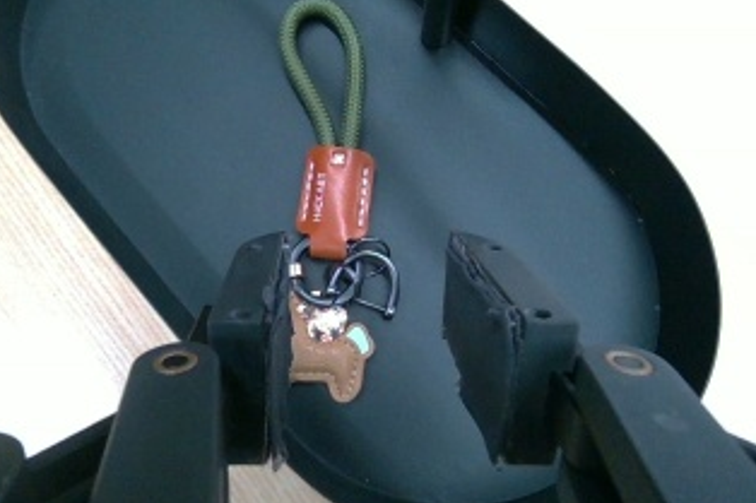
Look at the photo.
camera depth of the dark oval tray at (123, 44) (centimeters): 21.6
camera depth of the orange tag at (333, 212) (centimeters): 19.0
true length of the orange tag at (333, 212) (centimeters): 4.1
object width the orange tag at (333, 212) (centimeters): 2.5
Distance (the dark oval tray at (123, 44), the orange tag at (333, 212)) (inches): 4.5
